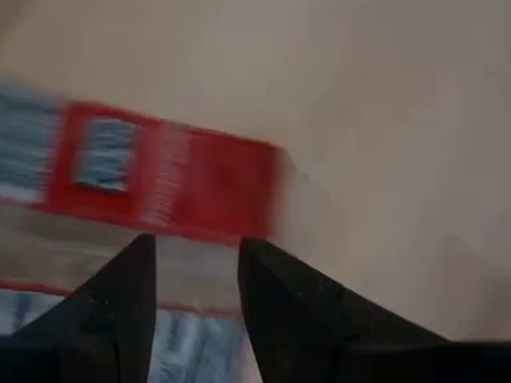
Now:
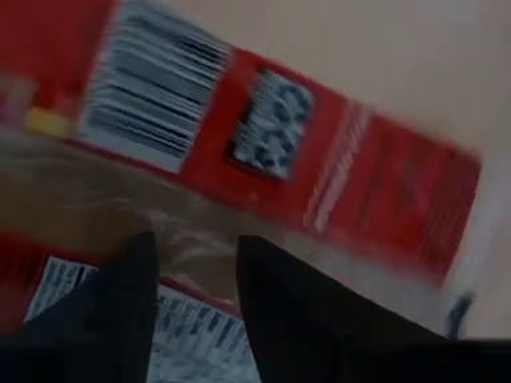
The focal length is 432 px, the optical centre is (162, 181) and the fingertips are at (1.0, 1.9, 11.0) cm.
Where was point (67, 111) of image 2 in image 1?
out of view
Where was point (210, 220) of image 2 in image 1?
[67, 233]
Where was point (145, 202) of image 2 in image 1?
[13, 227]
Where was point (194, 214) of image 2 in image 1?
[54, 231]
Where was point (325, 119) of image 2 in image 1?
[146, 141]
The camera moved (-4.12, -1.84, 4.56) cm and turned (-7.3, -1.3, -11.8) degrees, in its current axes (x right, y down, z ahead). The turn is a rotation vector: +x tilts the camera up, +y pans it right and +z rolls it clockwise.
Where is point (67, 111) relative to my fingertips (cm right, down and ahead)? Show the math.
Same point in image 1: out of view, so can't triangulate
Estimated depth ~ 10.3 cm
Right of the camera = (x - centre x) * depth / focal length = (67 - 162) * 10.3 / 432 = -2.3 cm
Down from the camera = (y - centre y) * depth / focal length = (111 - 181) * 10.3 / 432 = -1.7 cm
Offset = (right, down, depth) - fingertips = (-2.3, -1.7, 10.3) - (1.0, 1.9, 11.0) = (-3.3, -3.6, -0.7) cm
Is that point where the fingertips would close? no
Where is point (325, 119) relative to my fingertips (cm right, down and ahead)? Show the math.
Same point in image 1: (146, 141)
Lens distortion: small
Without the rotation = (146, 141) rotated by (7.3, 1.3, 11.8) degrees = (170, 83)
Disparity in x = 170 - 325 = -155 px
Pixels from centre = 170 - 162 = 8 px
Depth = (focal length * move right - pixels from centre * move ahead) / disparity = (432 * (-4.12) - 8 * 4.56) / (-155) = (-1779.84 - 36.48) / (-155) = -1816.32 / (-155) = 11.7 cm
Right of the camera = (x - centre x) * depth / focal length = (325 - 162) * 11.7 / 432 = 4.4 cm
Down from the camera = (y - centre y) * depth / focal length = (119 - 181) * 11.7 / 432 = -1.7 cm
Offset = (right, down, depth) - fingertips = (4.4, -1.7, 11.7) - (1.0, 1.9, 11.0) = (3.4, -3.6, 0.7) cm
Is that point where the fingertips would close? no
